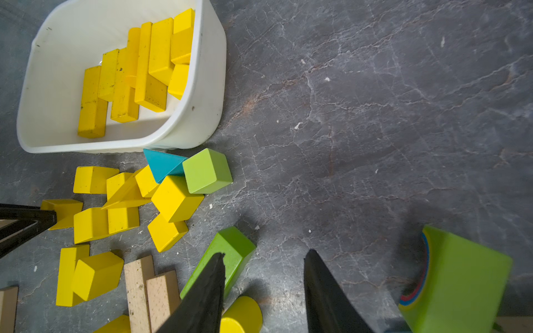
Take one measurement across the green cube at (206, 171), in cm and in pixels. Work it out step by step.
Physical span ≈ 4.0 cm
Edge pixels: (185, 177), (228, 165)
Apparent span = √((228 − 185)² + (177 − 165)²) = 45 px
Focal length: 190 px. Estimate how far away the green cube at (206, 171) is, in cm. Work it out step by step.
Distance = focal length × physical span / apparent span = 190 × 4.0 / 45 = 16.9 cm
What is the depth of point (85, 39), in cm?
24.6
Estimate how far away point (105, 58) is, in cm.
25.5
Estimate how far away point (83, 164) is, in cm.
26.9
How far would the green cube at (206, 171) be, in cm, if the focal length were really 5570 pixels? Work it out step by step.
Distance = focal length × physical span / apparent span = 5570 × 4.0 / 45 = 495.1 cm
